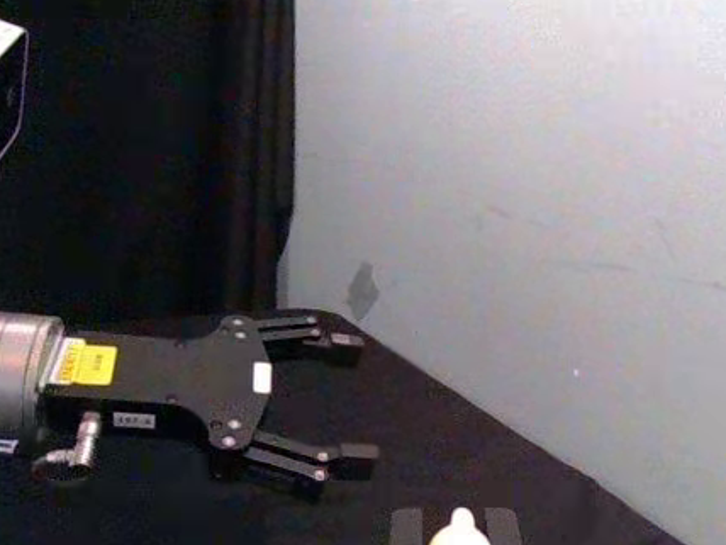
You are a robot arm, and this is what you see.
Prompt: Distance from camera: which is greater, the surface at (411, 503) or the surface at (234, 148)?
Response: surface at (234, 148)

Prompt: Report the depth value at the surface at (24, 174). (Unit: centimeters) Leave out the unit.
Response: 87.2

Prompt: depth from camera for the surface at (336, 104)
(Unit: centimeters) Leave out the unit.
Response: 83.6

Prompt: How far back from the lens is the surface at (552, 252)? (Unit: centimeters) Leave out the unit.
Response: 54.1

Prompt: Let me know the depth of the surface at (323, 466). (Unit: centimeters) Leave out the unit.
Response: 29.4

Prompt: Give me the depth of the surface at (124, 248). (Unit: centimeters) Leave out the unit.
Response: 94.9

